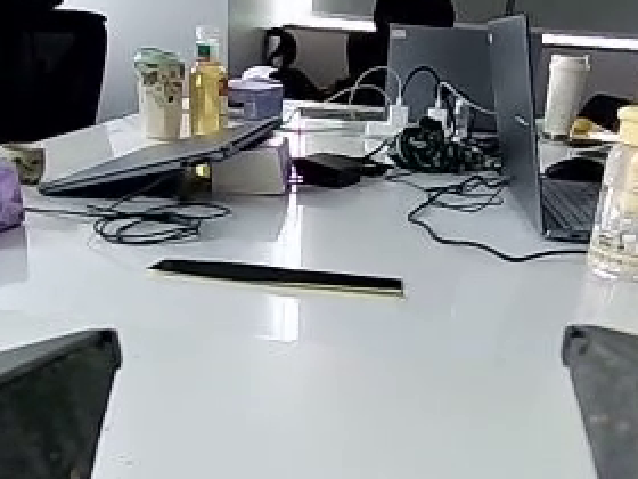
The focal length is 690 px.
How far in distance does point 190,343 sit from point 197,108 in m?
0.791

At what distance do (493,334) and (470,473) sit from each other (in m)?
0.189

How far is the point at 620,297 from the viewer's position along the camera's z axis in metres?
0.600

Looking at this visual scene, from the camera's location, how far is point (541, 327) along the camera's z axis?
52.8 centimetres

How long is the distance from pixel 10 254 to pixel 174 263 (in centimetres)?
14.3

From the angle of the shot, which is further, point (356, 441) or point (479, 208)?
point (479, 208)

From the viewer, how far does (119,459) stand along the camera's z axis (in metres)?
0.338

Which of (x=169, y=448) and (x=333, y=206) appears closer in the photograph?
(x=169, y=448)

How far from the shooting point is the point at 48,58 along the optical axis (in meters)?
1.718

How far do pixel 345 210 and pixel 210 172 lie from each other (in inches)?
7.09

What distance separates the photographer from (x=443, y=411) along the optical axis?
395mm

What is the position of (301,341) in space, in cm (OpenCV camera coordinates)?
(-1.2, 7.1, 48.0)

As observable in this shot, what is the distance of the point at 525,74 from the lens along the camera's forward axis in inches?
29.31

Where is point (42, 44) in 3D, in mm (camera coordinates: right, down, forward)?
(-643, -449, 1716)

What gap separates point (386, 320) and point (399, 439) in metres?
0.168

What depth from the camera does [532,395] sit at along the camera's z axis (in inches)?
16.44

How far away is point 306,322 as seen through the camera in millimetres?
512

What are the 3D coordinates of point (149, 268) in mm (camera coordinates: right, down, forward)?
(-147, 26, 612)

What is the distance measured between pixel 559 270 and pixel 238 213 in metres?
0.366

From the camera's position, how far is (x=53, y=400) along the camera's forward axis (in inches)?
3.35
